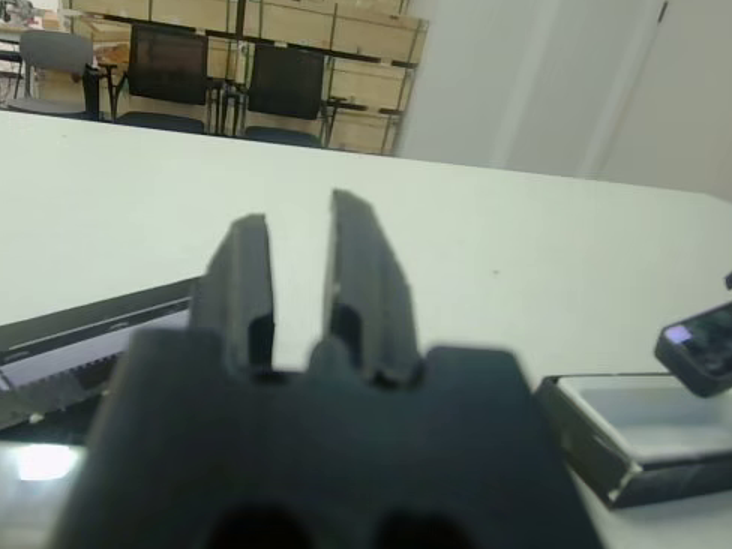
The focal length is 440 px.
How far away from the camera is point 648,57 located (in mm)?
2457

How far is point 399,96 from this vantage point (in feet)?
8.324

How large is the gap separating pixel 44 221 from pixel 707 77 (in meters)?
2.666

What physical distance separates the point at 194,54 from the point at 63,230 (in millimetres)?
2299

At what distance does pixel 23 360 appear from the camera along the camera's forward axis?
132 mm

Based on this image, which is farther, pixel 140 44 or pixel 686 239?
pixel 140 44

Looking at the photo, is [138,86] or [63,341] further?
[138,86]

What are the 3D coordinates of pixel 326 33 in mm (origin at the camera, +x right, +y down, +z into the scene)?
(-212, -1311, 2358)

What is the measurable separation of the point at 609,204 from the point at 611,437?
0.560m

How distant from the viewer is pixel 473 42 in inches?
96.55

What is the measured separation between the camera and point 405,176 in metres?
0.622

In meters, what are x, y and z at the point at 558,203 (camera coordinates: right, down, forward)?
(0.243, -0.092, 0.611)

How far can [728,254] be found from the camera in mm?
524

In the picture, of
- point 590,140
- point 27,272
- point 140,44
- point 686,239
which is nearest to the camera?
point 27,272

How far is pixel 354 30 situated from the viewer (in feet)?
7.780

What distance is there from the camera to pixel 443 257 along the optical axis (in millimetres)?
373

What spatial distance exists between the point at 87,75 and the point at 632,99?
9.060 ft

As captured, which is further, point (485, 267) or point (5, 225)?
point (485, 267)

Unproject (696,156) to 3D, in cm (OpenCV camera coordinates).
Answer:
(144.7, -52.5, 217.1)

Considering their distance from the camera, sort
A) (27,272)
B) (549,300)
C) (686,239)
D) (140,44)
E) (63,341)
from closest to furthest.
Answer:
(63,341)
(27,272)
(549,300)
(686,239)
(140,44)

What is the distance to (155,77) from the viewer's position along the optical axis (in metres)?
2.136

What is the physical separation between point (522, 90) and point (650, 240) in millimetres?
2328

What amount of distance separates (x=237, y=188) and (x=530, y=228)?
11.98 inches
